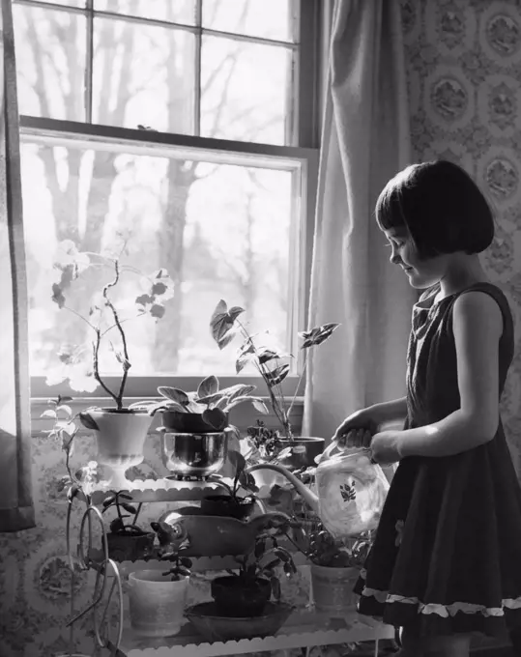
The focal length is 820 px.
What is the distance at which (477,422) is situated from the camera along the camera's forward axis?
4.34 ft

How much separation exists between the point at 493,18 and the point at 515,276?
0.85 m

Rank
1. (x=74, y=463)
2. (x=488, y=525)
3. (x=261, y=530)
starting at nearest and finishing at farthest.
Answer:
1. (x=488, y=525)
2. (x=261, y=530)
3. (x=74, y=463)

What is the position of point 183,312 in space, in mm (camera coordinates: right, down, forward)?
(-228, -47, 2408)

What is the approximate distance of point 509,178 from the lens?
2660 mm

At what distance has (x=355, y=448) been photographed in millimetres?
1620

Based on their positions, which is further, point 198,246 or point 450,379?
point 198,246

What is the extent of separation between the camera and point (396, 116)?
240cm

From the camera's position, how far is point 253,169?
2502mm

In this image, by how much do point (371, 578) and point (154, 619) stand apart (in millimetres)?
530

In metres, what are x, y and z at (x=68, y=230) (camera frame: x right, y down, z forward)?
(-0.54, -0.28, 2.30)

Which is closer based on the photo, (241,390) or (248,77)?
(241,390)

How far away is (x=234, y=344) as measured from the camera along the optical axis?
2451mm

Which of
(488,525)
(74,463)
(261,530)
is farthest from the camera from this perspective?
(74,463)

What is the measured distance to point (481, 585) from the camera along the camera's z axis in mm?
1357

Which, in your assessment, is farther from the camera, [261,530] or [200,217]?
[200,217]

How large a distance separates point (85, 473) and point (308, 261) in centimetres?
100

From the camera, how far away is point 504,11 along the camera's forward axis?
8.86 ft

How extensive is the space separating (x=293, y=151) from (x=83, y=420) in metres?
1.10

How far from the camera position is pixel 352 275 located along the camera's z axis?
2281 mm

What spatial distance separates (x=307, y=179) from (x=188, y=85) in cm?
46

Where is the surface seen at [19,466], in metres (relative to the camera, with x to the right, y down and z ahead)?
(-0.56, 0.32, 1.90)

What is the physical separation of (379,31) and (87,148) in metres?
0.92
